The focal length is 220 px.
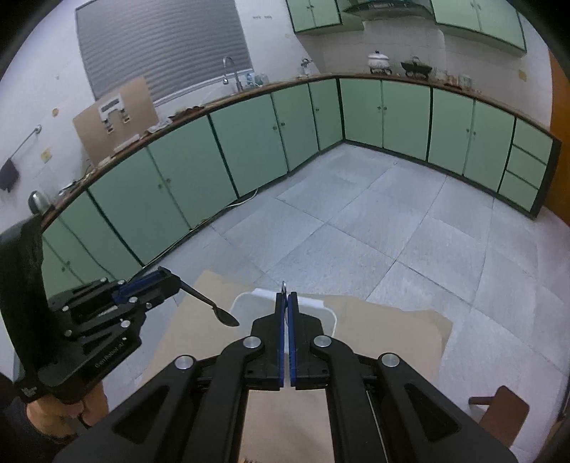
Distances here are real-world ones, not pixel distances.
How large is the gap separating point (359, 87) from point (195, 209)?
1777mm

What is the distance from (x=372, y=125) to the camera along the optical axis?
69.12 inches

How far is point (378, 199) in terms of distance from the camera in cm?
139.7

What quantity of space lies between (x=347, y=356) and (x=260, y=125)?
63.27 inches

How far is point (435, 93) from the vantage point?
1.078 meters

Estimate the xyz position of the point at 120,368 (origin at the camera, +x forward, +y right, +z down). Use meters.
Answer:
(0.828, -0.943, 0.723)

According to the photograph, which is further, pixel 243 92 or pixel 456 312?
pixel 243 92

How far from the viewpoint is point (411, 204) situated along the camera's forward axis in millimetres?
1301

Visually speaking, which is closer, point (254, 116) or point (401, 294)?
point (401, 294)

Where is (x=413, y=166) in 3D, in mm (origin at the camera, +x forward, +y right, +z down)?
(1623, 1140, -675)

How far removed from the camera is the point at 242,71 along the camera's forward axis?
1553 mm

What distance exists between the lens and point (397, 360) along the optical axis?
0.063 m

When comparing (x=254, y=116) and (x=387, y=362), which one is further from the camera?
(x=254, y=116)

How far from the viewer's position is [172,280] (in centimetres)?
16.9

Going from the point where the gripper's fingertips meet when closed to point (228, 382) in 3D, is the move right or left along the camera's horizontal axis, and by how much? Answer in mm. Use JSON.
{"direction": "left", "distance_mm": 19}

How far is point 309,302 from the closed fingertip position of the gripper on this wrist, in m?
0.173

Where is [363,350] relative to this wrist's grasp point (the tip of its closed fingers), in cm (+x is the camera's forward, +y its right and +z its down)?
(20.4, 13.6, 15.3)

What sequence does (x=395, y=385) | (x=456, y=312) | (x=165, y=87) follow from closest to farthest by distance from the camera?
1. (x=395, y=385)
2. (x=456, y=312)
3. (x=165, y=87)

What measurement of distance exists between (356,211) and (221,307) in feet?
3.735

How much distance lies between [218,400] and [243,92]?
5.763 feet

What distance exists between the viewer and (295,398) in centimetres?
29.9

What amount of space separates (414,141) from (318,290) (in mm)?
1573

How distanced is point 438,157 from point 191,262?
2.107 meters

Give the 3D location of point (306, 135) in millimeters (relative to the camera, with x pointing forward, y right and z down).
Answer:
(1736, 185, -935)

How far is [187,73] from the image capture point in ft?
4.147

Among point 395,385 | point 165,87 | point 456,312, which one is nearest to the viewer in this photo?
point 395,385

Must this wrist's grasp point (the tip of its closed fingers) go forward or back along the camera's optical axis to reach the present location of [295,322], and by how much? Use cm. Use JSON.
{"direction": "back", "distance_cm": 3.3}
